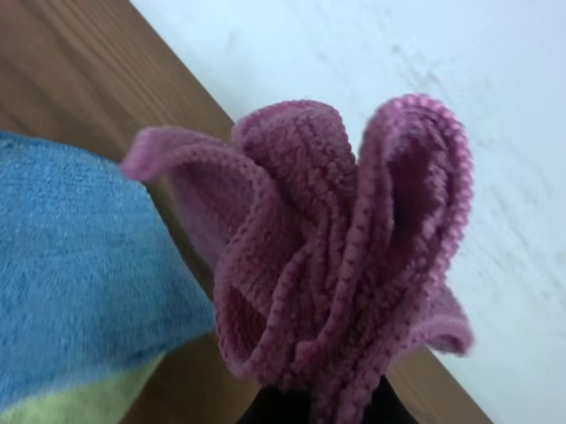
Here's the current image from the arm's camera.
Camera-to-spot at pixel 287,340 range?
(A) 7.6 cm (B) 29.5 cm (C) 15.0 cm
A
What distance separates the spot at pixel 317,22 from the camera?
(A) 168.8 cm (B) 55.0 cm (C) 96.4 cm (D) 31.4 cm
D
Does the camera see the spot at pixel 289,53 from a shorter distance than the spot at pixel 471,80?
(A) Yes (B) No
B
